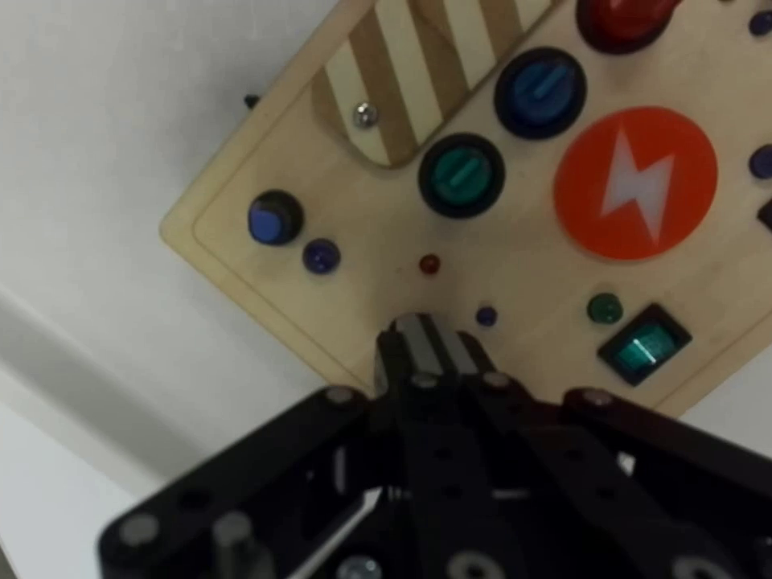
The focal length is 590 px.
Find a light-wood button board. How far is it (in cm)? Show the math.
Pixel: (735, 284)
Endpoints: (174, 207), (761, 207)
Size in the image = 761 − 174 = 587 px
Physical size ≈ 15.7 cm
Depth = focal length × physical size ÷ size in the image = 590 × 15.7 ÷ 587 = 15.8 cm
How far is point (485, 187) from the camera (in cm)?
15.5
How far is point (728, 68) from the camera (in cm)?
14.6
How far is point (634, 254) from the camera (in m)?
0.16
